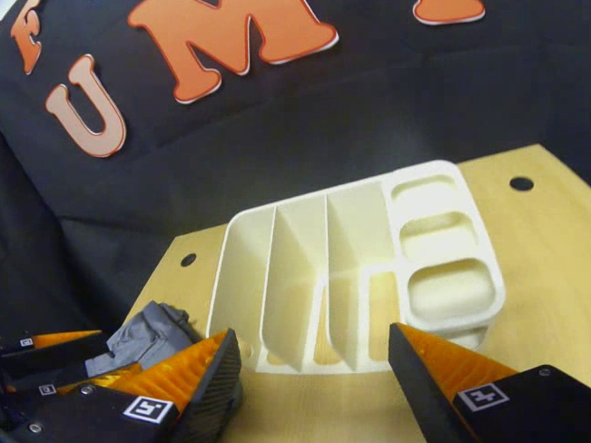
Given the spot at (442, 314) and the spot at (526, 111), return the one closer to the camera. spot at (442, 314)
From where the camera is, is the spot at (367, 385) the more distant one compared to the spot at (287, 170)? nope
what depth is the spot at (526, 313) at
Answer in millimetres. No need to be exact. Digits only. 271
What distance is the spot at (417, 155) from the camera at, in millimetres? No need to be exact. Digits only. 586
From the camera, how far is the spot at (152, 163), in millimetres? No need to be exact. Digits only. 676
